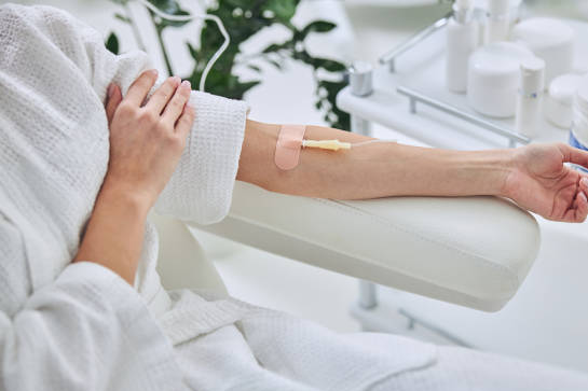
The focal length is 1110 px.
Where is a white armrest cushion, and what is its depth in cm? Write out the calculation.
Pixel: (395, 240)
Edge pixels: (201, 227), (534, 256)
Size in pixels = √((534 − 201)² + (256 − 227)²) = 334 px
True size ≈ 39.6 cm
Depth = focal length × true size / size in pixels = 1110 × 39.6 / 334 = 131.6 cm
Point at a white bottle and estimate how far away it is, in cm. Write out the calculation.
Pixel: (530, 97)
Edge pixels: (527, 135), (533, 58)
Size in pixels = √((533 − 527)² + (135 − 58)²) = 77 px
True size ≈ 9.7 cm
Depth = focal length × true size / size in pixels = 1110 × 9.7 / 77 = 139.8 cm
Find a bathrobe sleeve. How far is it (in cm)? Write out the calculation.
Pixel: (205, 136)
Edge pixels: (48, 7), (231, 196)
Size in pixels = √((231 − 48)² + (196 − 7)²) = 263 px
True size ≈ 31.1 cm
Depth = focal length × true size / size in pixels = 1110 × 31.1 / 263 = 131.3 cm
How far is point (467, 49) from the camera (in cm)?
151.7
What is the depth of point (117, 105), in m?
1.31
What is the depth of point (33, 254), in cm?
117.4
